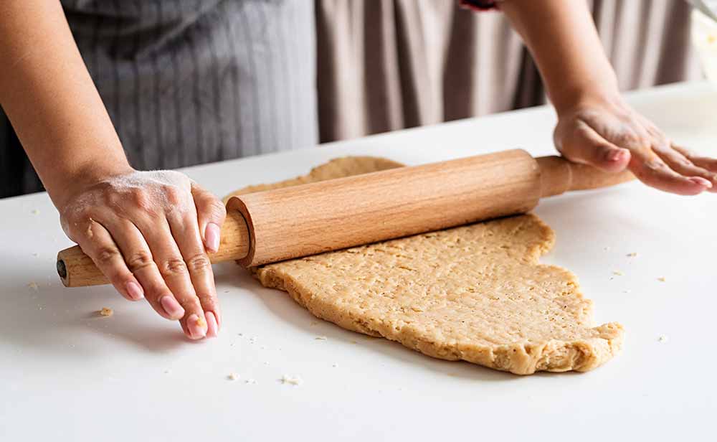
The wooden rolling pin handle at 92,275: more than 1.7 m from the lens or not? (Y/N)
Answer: N
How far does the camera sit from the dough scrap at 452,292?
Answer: 0.792 m
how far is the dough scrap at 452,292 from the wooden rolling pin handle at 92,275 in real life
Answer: 0.227 m
